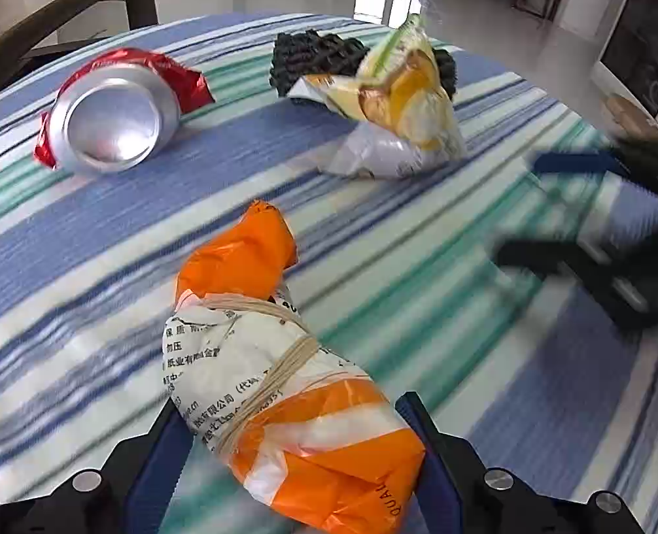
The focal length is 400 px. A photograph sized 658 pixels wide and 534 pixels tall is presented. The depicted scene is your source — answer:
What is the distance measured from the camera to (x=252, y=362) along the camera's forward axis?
0.305 ft

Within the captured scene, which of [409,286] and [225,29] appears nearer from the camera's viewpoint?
[409,286]

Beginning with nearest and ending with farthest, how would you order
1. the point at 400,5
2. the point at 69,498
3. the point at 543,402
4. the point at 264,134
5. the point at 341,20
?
1. the point at 69,498
2. the point at 543,402
3. the point at 264,134
4. the point at 341,20
5. the point at 400,5

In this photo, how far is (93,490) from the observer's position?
6.1 centimetres

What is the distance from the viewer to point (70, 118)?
147mm

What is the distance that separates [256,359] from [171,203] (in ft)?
0.373

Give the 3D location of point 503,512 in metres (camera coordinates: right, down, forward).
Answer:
(0.035, 0.046, 0.062)

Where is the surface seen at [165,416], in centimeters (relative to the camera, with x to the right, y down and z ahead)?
(-4.2, 3.8, 9.2)

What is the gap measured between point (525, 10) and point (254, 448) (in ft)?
14.323

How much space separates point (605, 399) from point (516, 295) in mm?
67

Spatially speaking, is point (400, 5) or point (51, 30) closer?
point (51, 30)

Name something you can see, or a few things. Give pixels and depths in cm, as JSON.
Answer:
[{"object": "crushed red can", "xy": [113, 120], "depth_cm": 15.9}, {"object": "snack bag", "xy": [394, 117], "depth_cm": 17.2}]

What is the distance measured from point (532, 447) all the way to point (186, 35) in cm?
39.8

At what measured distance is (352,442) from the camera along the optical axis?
0.277ft

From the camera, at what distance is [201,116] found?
8.84 inches

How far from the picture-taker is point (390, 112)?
0.561 ft

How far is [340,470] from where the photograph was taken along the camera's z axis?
82 millimetres

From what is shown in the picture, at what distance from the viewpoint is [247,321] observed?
100mm
